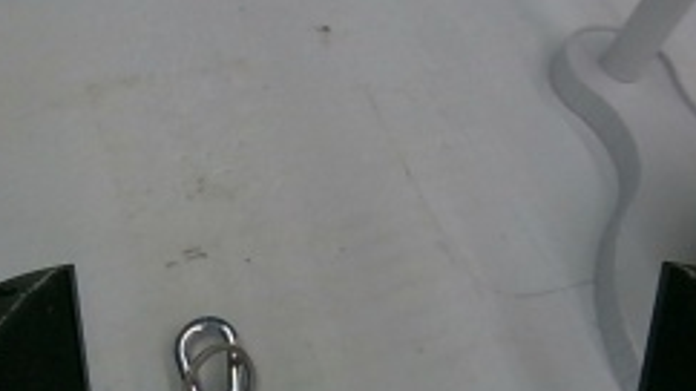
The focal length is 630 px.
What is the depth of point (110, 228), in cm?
24.5
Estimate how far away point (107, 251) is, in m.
0.239
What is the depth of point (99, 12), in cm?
30.4
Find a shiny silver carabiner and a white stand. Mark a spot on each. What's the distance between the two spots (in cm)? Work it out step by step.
Shiny silver carabiner: pixel (208, 334), depth: about 22.6 cm
White stand: pixel (611, 73), depth: about 29.9 cm
Gap across the image: about 21.7 cm
Depth gap = 29.9 - 22.6 = 7.3 cm
Total distance = sqrt(gap across the image^2 + depth gap^2) = sqrt(21.7^2 + 7.3^2) = 22.9 cm
